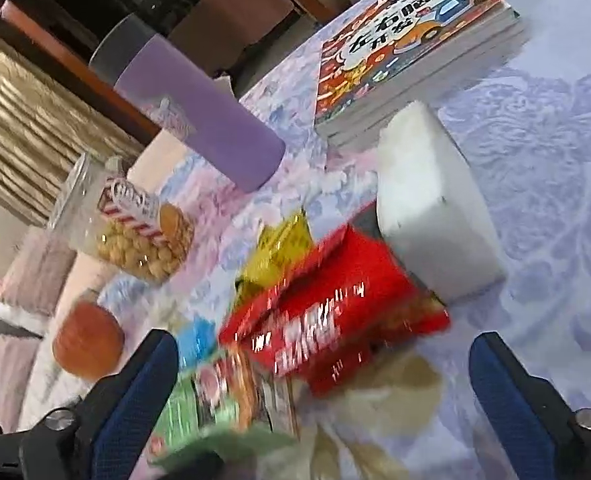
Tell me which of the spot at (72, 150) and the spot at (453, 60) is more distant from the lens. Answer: the spot at (72, 150)
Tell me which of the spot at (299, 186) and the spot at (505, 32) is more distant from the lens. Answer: the spot at (299, 186)
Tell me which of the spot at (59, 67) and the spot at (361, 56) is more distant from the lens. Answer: the spot at (59, 67)
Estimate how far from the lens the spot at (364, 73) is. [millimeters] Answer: 273 mm
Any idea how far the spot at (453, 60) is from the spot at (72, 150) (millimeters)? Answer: 2729 mm
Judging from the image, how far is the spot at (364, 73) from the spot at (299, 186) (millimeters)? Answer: 97 mm
